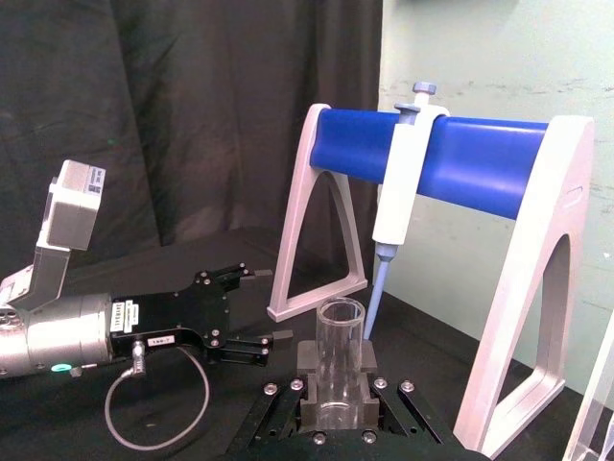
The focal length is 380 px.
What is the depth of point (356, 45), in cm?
76.1
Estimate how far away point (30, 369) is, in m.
0.280
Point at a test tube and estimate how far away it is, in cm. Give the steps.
Position in the image: (340, 316)
Endpoints: (318, 363), (361, 363)
Size in pixels = 361 - 318 = 43 px
True size ≈ 1.6 cm
Distance = focal length * true size / size in pixels = 380 * 1.6 / 43 = 14.1 cm
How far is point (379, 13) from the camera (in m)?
0.752
